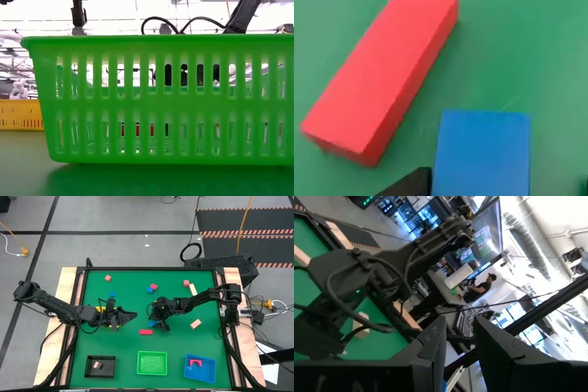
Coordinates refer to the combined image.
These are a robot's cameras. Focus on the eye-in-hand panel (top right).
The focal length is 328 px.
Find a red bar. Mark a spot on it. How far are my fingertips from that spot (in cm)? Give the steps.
Where the fingertips would meet: at (509, 180), depth: about 10.9 cm
Red bar: at (384, 69), depth: about 10.7 cm
Ahead = object depth - fingertip depth = 10.7 - 10.9 = -0.2 cm
Right of the fingertips: about -4.1 cm
Down from the fingertips: about -3.7 cm
Distance = sqrt(ahead^2 + right^2 + down^2) = sqrt((-0.2)^2 + (-4.1)^2 + (-3.7)^2) = 5.5 cm
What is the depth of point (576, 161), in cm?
10.7
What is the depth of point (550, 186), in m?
0.10
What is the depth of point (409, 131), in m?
0.11
